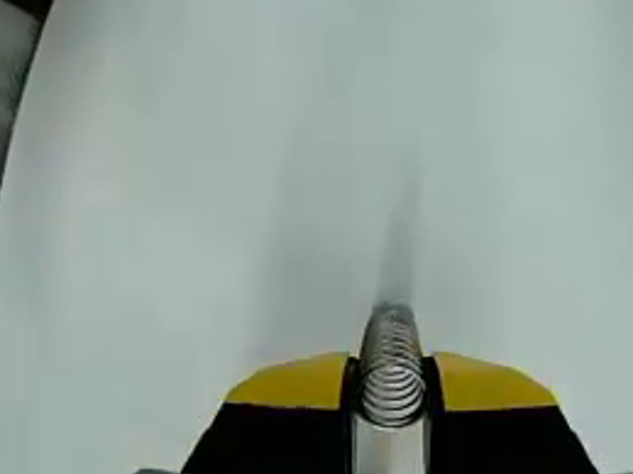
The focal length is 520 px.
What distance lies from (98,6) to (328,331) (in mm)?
194

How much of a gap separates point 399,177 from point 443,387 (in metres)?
0.122

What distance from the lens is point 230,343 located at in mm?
208

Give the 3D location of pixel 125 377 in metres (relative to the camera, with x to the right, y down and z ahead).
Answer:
(-0.084, 0.065, 0.213)

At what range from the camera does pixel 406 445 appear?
0.196 metres

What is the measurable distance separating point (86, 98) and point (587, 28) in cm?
24.0

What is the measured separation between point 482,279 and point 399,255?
0.113 feet

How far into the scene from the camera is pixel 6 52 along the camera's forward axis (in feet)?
0.740

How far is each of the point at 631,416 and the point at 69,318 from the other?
249 mm

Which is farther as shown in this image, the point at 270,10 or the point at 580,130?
the point at 270,10

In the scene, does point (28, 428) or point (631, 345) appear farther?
point (28, 428)

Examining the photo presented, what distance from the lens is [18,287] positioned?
0.223 meters

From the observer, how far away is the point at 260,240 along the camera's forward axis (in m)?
0.210

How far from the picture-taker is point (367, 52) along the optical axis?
0.211 metres

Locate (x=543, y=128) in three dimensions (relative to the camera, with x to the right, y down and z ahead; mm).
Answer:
(95, -43, 199)

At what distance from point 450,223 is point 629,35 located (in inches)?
4.96

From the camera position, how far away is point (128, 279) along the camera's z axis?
0.708ft

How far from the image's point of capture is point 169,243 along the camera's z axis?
21.5 centimetres

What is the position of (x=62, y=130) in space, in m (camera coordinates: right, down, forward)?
(-0.125, -0.046, 0.227)

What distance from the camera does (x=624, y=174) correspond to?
0.631ft

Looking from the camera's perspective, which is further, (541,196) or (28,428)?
(28,428)
